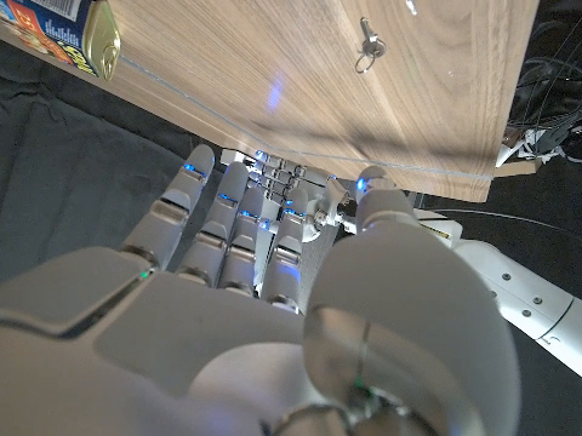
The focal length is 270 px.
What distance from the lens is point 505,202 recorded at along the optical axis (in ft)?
5.215

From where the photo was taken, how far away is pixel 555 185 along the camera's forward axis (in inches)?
59.42

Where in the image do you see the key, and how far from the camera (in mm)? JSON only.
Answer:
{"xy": [369, 46], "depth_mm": 221}

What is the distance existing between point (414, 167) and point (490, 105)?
0.809 ft

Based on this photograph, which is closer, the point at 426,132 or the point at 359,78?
the point at 359,78

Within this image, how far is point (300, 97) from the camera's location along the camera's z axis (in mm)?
355

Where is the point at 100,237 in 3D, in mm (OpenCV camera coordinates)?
(-514, 50, 711)

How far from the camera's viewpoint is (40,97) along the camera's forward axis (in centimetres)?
54.9

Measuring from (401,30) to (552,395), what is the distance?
6.061 ft

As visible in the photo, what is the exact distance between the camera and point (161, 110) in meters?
0.633

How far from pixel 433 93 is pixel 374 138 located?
0.516 feet

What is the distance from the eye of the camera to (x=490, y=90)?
0.235 metres

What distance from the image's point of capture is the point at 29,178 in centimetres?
56.5

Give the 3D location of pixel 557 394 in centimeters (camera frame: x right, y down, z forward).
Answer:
(126.7, 77.9, 129.1)

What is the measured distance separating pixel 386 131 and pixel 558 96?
1227mm

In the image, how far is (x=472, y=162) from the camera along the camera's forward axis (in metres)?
0.399

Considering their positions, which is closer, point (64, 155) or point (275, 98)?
point (275, 98)

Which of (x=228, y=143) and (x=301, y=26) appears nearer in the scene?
(x=301, y=26)

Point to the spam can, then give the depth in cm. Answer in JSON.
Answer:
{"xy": [55, 27], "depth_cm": 24.4}
